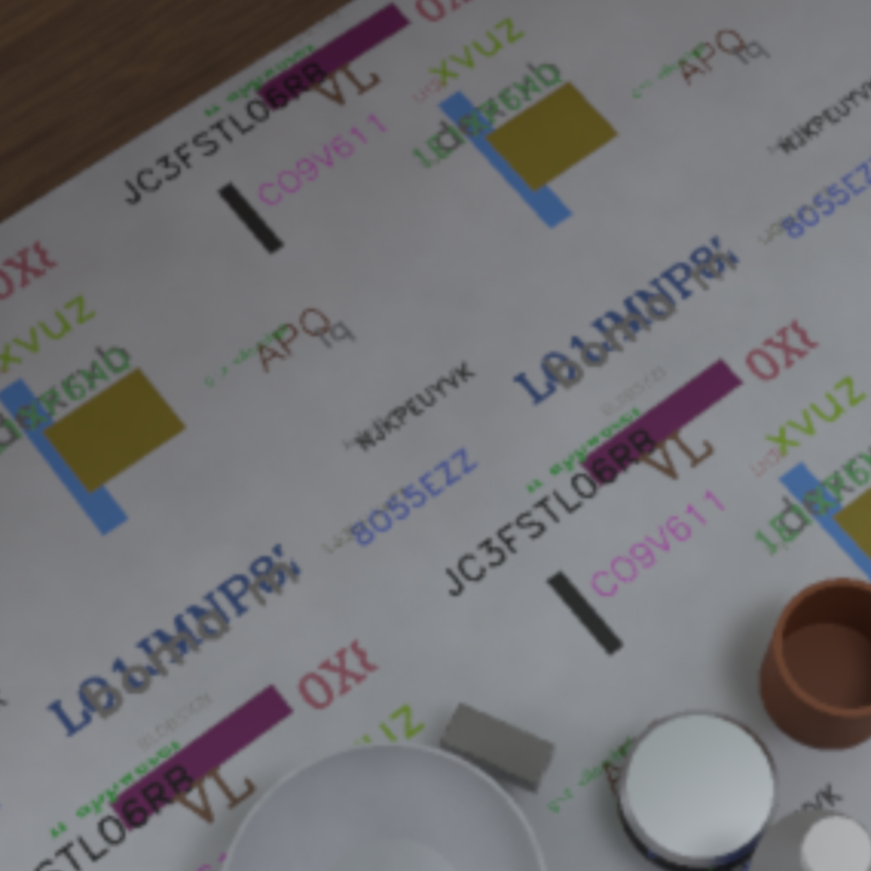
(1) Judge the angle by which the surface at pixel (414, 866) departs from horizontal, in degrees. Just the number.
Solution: 0
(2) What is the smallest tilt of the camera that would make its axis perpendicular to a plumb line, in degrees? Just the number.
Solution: 65
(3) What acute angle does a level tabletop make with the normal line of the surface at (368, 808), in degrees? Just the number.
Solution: 49
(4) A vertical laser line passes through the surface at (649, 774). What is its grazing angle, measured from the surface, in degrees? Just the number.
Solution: 90
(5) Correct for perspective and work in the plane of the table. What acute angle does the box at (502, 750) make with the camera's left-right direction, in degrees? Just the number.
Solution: 26
